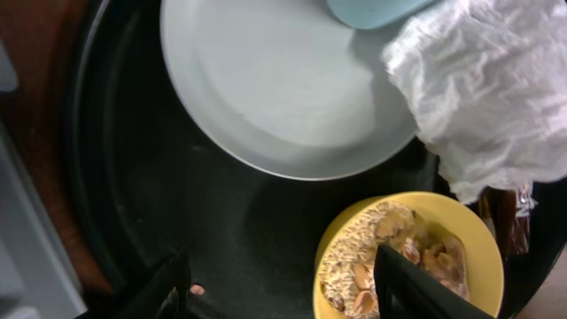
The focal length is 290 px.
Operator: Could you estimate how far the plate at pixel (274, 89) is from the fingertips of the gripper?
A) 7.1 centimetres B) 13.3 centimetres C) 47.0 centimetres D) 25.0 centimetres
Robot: B
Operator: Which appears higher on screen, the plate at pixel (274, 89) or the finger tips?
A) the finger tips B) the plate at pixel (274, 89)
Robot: B
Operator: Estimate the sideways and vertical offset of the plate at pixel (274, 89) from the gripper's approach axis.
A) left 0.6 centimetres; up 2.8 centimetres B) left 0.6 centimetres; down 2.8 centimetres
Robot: A
